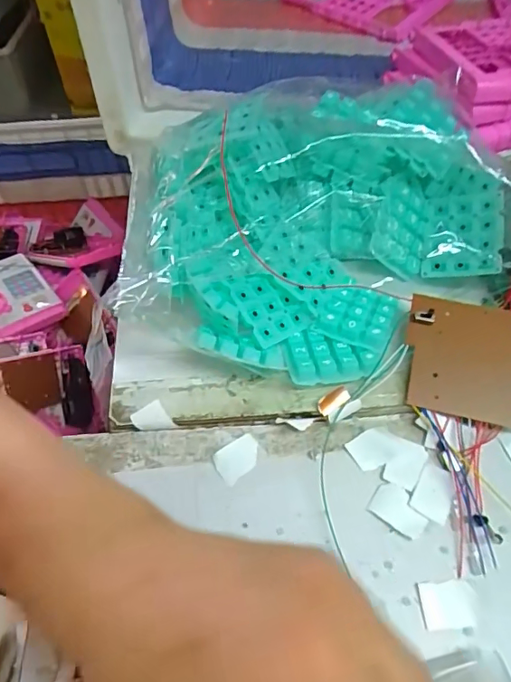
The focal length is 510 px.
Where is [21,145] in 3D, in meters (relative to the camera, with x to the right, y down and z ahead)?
(-0.440, -0.368, 0.930)

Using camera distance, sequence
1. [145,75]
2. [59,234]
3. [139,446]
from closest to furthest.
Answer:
1. [139,446]
2. [145,75]
3. [59,234]

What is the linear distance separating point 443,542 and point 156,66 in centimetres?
47.5

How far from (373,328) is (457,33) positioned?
321 millimetres

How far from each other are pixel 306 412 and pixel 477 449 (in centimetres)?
10.1

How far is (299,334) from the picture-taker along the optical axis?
33.6 centimetres

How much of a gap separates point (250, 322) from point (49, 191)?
870mm

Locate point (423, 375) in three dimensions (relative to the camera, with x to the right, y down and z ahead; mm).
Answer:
(103, 21, 316)

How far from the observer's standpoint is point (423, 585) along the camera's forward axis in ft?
0.883

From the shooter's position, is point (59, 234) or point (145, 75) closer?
point (145, 75)

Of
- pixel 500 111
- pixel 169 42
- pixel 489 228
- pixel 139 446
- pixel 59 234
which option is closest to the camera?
pixel 139 446

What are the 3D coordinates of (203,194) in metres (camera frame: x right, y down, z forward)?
(-0.038, -0.106, 0.361)

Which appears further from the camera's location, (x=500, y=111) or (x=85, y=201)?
(x=85, y=201)

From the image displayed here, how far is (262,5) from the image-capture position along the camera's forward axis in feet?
2.008

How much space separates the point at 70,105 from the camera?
1613 millimetres

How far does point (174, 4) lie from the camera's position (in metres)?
0.555

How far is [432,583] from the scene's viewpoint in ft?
0.884

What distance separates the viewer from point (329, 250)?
14.07 inches

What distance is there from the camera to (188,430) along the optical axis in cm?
31.5

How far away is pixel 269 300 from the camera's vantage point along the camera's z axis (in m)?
0.330

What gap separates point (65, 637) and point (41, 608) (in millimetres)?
12

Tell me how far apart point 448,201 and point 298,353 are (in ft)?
0.521

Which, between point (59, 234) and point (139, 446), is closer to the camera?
point (139, 446)
